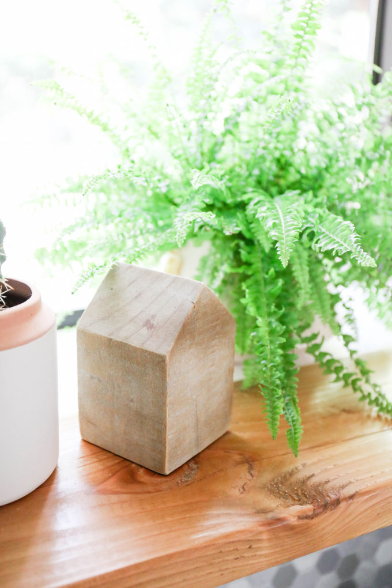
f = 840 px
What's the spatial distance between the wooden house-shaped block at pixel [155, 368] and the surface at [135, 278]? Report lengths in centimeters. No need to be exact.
7 centimeters.
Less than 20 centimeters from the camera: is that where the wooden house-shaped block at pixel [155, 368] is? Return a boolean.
False
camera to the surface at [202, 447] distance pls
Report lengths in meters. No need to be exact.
0.57 meters.
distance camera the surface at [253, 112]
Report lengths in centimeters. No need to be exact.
61 centimeters.
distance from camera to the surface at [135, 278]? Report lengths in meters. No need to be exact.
0.55 meters.
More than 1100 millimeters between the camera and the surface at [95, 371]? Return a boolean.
False
